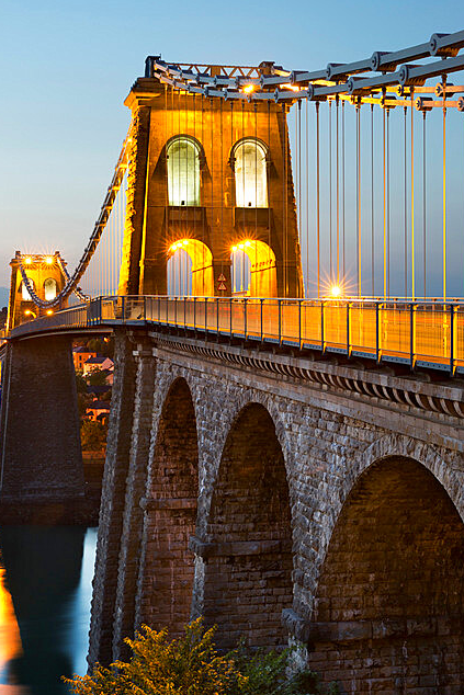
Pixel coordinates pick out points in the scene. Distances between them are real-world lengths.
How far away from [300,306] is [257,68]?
2099 centimetres

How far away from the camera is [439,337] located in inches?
435

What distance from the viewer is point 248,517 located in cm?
2226

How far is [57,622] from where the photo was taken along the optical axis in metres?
39.6

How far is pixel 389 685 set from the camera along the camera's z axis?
15719mm

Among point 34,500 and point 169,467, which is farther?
point 34,500

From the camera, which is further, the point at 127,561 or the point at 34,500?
the point at 34,500

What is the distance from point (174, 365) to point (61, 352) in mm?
40531

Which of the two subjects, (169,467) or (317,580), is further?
(169,467)

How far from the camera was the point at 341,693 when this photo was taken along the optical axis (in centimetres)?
1554

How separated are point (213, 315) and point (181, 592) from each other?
10.1m

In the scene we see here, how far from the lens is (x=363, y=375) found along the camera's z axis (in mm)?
12665

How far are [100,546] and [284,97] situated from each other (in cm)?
1587

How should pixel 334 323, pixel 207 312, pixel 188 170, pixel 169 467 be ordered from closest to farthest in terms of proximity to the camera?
pixel 334 323 < pixel 207 312 < pixel 169 467 < pixel 188 170

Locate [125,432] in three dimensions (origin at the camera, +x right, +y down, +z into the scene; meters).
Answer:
(-3.20, 2.56, 31.66)

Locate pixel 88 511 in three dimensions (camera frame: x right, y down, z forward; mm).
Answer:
(-8176, 9332, 59841)

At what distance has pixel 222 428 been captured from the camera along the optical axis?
21.4m

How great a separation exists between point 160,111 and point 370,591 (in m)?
27.2

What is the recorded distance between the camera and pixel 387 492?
1443 centimetres

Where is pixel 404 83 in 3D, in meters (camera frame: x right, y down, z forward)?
(2.63, -4.03, 16.05)

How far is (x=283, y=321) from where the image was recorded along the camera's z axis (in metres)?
16.8

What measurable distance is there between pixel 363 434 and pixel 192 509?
16.3 metres

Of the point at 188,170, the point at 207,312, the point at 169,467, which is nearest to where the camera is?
the point at 207,312
